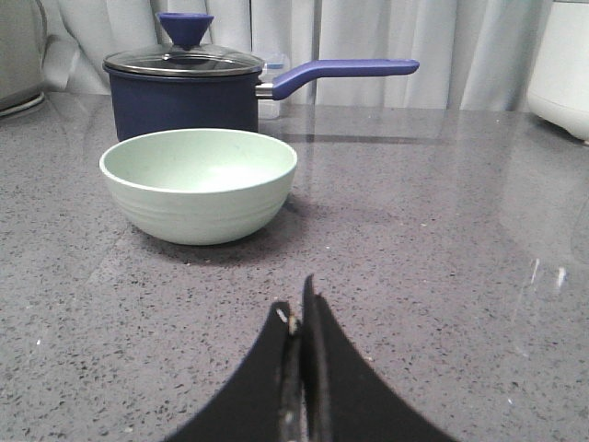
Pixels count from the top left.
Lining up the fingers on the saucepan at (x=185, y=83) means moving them 4.2 inches to the left and 1.3 inches up.
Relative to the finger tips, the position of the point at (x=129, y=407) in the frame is lower.
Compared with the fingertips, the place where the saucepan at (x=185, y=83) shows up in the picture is higher.
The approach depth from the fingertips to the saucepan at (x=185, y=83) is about 13.6 inches.
